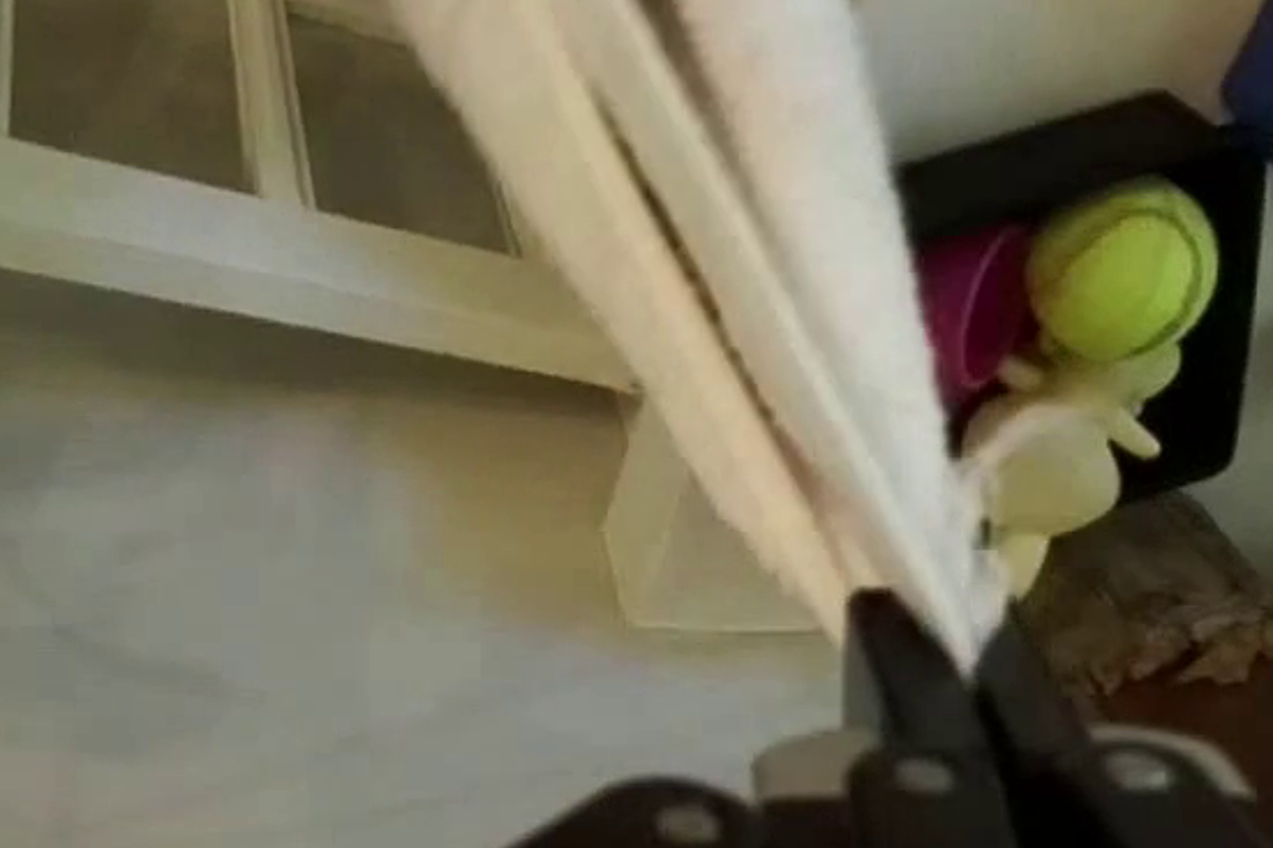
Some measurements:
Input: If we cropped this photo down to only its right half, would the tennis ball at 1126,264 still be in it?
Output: yes
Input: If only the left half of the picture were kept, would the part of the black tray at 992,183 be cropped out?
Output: yes
